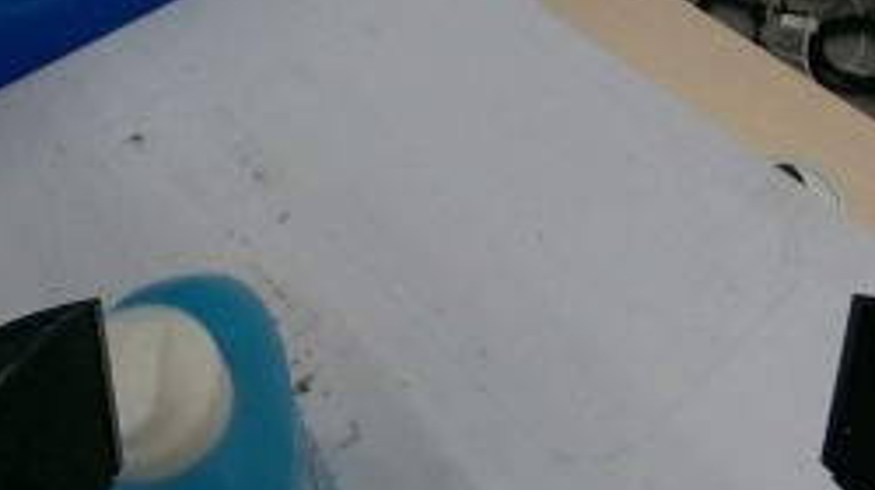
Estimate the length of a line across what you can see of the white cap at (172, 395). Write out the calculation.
Physical size ≈ 3.1 cm
Edge pixels: (164, 310), (180, 470)
Apparent size = √((180 - 164)² + (470 - 310)²) = 161 px
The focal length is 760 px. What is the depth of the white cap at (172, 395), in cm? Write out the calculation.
Distance = focal length × physical size / apparent size = 760 × 3.1 / 161 = 14.6 cm
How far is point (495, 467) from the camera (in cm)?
32.2
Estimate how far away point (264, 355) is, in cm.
17.9
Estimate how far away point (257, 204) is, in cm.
39.5
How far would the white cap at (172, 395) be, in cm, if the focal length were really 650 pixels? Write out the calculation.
Distance = focal length × physical size / apparent size = 650 × 3.1 / 161 = 12.5 cm
